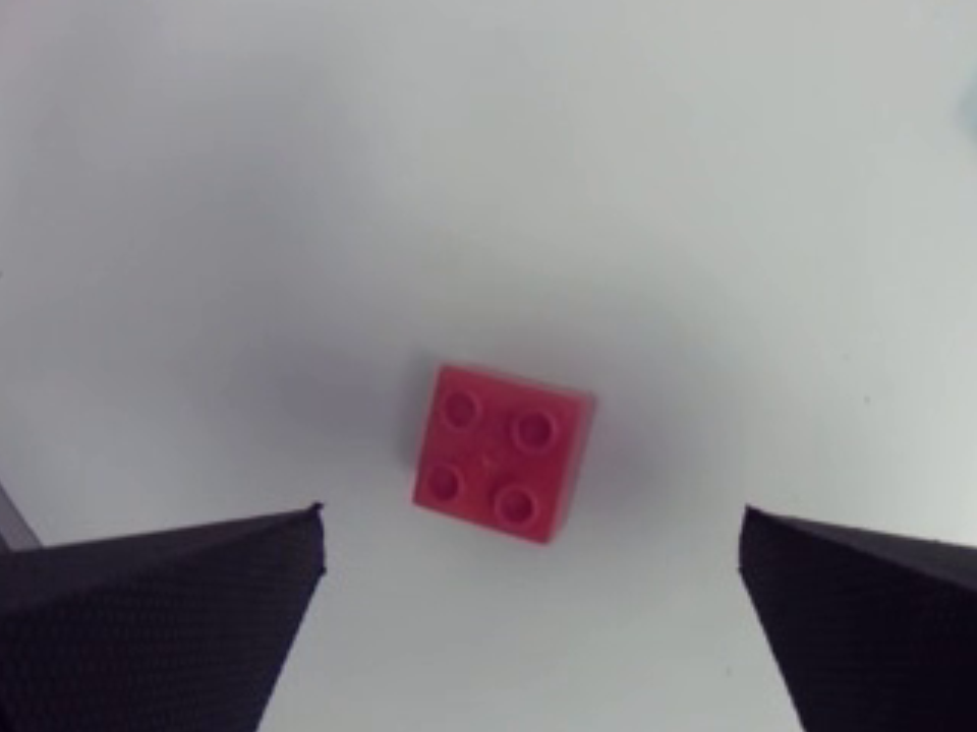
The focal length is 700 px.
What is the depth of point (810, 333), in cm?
14.5
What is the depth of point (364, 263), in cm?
17.0
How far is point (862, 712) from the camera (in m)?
0.067
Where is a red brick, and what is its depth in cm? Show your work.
Pixel: (505, 449)
Edges: (424, 436), (578, 472)
Apparent size = sqrt((578 - 424)^2 + (472 - 436)^2) = 158 px
Actual size: about 3.3 cm
Distance from the camera = focal length * actual size / apparent size = 700 * 3.3 / 158 = 14.6 cm
